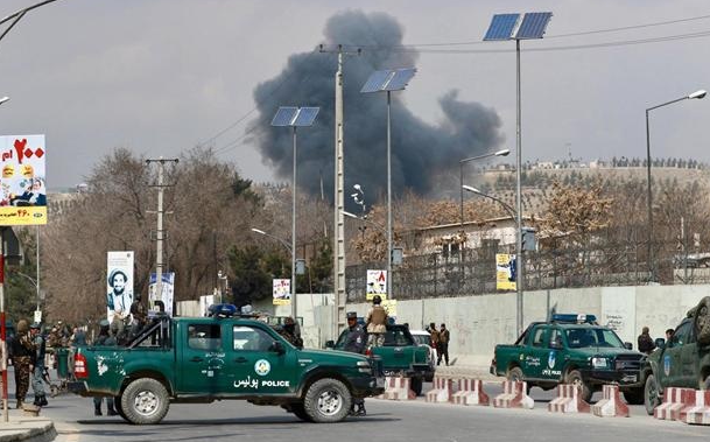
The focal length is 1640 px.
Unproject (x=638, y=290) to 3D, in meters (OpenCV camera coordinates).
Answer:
(9.04, 2.23, 52.53)

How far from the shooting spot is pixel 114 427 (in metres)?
25.7

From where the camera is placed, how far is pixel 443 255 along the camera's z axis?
71140 millimetres

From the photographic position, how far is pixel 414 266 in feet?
248

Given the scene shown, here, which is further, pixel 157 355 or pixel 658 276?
pixel 658 276

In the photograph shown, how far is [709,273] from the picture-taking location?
50855 millimetres

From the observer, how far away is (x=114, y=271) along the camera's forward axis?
56.2m

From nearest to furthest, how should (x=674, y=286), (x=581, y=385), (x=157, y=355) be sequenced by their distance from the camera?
(x=157, y=355), (x=581, y=385), (x=674, y=286)

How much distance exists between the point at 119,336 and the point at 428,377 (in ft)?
39.9

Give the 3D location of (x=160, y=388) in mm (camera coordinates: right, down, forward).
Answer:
(-3089, 2663, 26081)

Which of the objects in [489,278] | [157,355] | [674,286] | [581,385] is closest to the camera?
[157,355]

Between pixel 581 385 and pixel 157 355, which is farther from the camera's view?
pixel 581 385

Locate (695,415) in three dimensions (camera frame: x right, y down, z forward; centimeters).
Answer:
(532, 304, 2574)

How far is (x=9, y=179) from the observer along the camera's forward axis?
82.6ft

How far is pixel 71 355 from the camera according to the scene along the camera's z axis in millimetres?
27200

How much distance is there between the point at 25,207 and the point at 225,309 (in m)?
3.80

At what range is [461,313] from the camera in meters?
66.6

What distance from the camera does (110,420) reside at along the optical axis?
1102 inches

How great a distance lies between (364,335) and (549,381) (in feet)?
13.8

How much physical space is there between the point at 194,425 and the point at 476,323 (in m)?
39.7

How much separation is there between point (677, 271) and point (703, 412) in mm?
26272

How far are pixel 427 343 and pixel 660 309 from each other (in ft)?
24.2

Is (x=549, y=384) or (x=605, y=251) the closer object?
(x=549, y=384)
